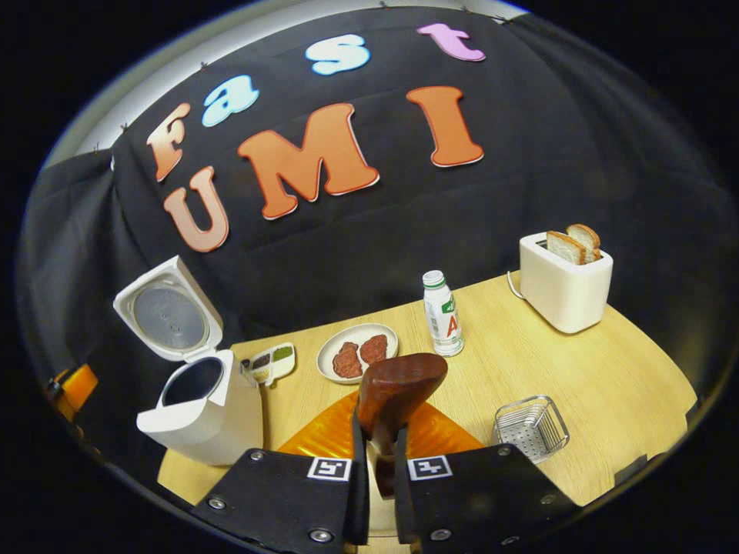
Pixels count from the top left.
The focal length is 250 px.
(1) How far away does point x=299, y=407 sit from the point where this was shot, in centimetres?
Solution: 43.2 centimetres, roughly.
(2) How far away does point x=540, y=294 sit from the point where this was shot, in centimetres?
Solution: 42.8 centimetres, roughly.
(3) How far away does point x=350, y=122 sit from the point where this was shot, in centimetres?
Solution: 55.3 centimetres, roughly.
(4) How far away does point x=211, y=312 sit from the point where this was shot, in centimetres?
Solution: 41.8 centimetres, roughly.
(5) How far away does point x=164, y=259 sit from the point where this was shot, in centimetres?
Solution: 75.5 centimetres, roughly.
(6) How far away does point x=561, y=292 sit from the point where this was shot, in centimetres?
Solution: 34.1 centimetres, roughly.
